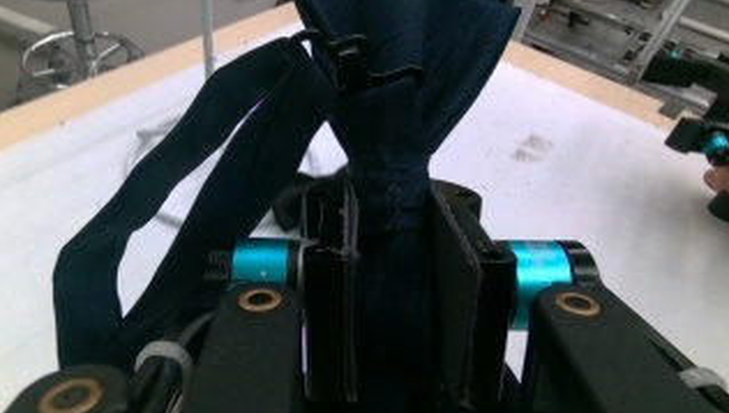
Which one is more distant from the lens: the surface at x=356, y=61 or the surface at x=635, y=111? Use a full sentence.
Between the surface at x=356, y=61 and the surface at x=635, y=111, the greater distance from the camera belongs to the surface at x=635, y=111.
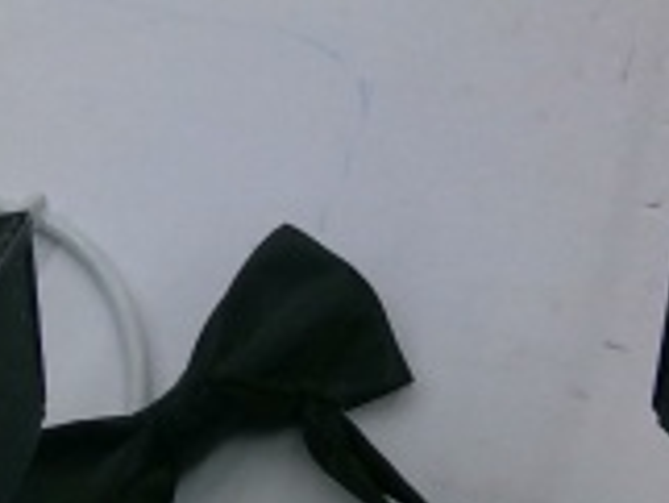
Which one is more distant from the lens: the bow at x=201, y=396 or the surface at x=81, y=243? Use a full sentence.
Between the bow at x=201, y=396 and the surface at x=81, y=243, the greater distance from the camera belongs to the surface at x=81, y=243.
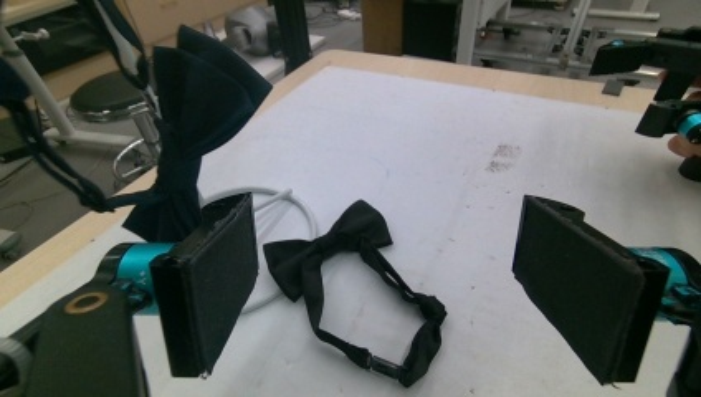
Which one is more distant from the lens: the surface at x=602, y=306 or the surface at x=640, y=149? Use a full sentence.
Between the surface at x=602, y=306 and the surface at x=640, y=149, the greater distance from the camera belongs to the surface at x=640, y=149.
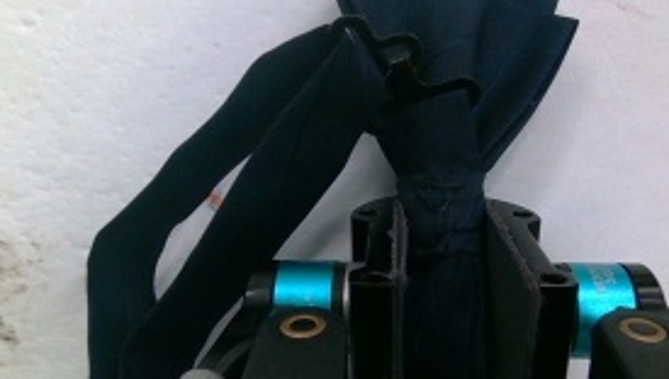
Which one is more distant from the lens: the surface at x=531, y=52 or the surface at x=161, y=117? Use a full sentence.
Between the surface at x=531, y=52 and the surface at x=161, y=117, the greater distance from the camera belongs to the surface at x=161, y=117.
